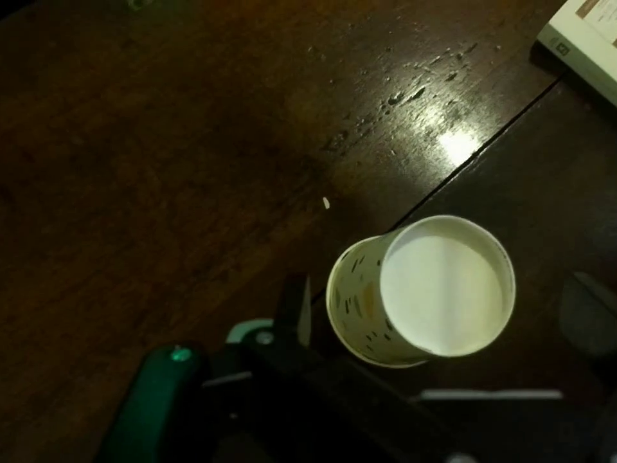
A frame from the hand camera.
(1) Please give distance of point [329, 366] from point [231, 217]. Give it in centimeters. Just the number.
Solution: 23.5
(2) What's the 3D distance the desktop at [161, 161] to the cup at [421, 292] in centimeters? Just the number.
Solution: 21.8
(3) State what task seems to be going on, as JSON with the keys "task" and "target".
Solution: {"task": "reaching for or handling a cup", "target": "cup"}
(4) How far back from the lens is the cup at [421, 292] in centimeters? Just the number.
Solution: 19.5
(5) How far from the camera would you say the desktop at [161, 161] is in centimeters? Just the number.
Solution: 33.6
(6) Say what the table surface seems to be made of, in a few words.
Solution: dark, polished wood
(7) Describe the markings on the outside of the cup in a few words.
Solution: small dark dashes and a yellowish patch
